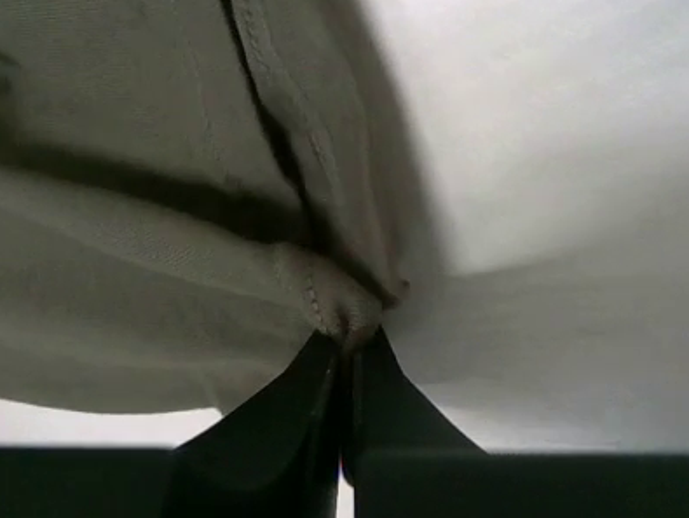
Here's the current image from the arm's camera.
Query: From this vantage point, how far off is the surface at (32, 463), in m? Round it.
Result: The surface at (32, 463) sits about 0.03 metres away.
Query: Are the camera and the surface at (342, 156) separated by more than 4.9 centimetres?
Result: yep
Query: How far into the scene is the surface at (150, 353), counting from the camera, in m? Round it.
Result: The surface at (150, 353) sits about 0.20 metres away.
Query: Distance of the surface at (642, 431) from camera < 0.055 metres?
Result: nope
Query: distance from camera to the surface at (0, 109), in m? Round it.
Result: Roughly 0.17 metres from the viewpoint.
